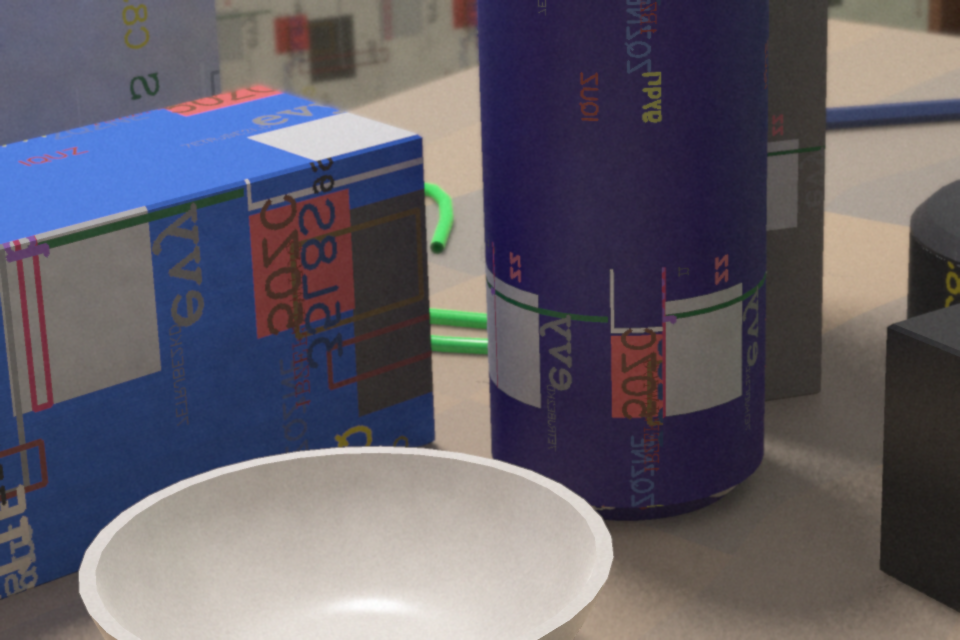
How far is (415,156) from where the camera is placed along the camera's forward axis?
533 millimetres

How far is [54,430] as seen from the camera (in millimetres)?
488

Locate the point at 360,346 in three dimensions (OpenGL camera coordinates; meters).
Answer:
(-0.027, -0.006, -0.537)

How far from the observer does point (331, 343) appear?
0.53 meters

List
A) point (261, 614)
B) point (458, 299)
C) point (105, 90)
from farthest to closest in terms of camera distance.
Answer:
point (458, 299)
point (105, 90)
point (261, 614)

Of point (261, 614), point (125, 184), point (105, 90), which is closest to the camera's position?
point (261, 614)

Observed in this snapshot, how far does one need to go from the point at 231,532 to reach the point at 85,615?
0.04 meters

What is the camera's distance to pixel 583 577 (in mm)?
441

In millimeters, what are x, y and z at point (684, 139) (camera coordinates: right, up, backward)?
(41, 36, -482)

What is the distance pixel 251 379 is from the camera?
0.52 metres

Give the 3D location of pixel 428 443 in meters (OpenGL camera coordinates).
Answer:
(-0.012, -0.029, -0.558)

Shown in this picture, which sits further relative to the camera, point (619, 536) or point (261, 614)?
point (619, 536)

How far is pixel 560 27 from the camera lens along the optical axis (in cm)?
47.6

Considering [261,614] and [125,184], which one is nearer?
[261,614]

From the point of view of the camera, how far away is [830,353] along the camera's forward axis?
1.982 feet

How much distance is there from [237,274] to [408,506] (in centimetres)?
6.6

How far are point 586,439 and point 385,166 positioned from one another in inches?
3.01

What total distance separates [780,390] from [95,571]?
0.20m

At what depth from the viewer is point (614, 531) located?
1.681ft

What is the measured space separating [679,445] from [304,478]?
8.1 cm

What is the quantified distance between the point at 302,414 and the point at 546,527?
0.287 feet

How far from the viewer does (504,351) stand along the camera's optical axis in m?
0.51
